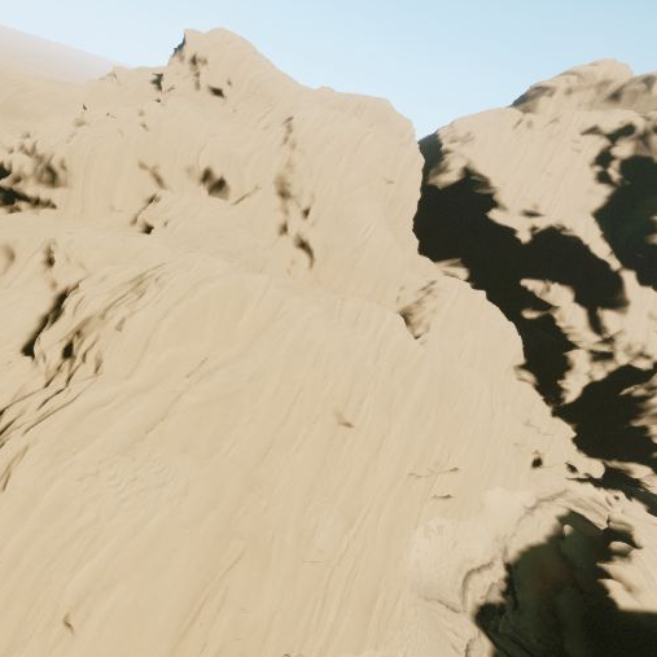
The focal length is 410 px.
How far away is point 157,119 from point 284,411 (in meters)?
25.8

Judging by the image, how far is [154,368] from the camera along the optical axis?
706 inches

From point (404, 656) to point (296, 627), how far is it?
25.8ft

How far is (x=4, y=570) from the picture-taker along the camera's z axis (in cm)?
1192

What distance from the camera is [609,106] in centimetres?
4868

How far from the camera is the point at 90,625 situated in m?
12.0

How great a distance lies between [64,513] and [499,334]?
131ft

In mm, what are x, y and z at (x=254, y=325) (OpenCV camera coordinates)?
(-4219, -171, 23360)

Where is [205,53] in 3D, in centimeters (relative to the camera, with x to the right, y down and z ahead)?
(-1229, -2736, 4024)

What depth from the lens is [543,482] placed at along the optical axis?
142 feet

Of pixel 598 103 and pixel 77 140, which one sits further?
pixel 598 103

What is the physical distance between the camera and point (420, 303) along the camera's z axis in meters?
39.9

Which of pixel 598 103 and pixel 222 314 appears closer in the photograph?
pixel 222 314

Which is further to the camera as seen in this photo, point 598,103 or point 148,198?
point 598,103

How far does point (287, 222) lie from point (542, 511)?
116 ft

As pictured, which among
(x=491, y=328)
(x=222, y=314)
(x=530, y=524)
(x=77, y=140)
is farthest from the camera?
(x=491, y=328)

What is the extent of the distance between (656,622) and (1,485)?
113 feet

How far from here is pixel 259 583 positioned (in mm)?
16802

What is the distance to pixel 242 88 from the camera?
4015cm

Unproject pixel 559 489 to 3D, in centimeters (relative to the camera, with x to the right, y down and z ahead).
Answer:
(2336, 1628, 4342)

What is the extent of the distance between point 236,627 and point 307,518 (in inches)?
241

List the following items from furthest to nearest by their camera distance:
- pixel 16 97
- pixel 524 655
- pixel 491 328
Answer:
pixel 16 97
pixel 491 328
pixel 524 655

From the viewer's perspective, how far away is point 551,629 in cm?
2891
